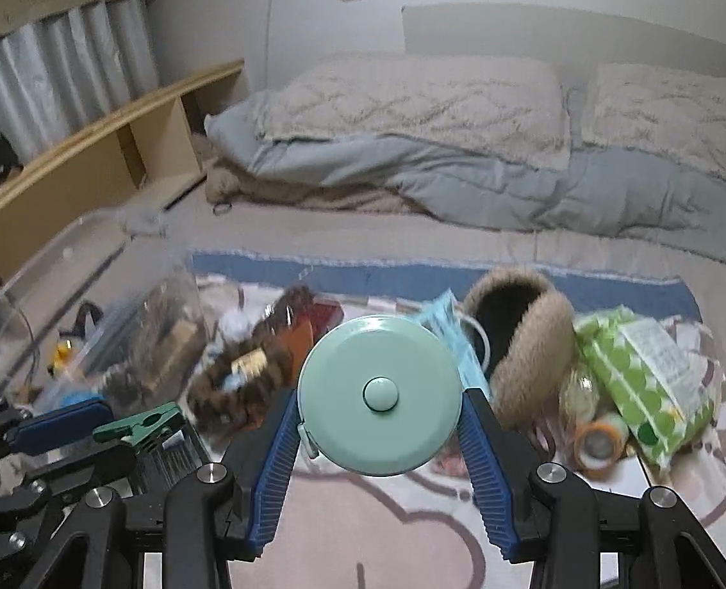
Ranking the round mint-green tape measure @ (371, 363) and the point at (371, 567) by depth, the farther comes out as the point at (371, 567).
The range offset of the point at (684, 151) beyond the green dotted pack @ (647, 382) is 0.26 m.
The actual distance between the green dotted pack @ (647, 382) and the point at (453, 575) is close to 0.25 m.
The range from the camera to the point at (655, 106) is 0.58 m.
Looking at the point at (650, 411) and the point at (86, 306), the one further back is the point at (86, 306).
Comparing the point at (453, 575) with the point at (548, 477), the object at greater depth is the point at (453, 575).
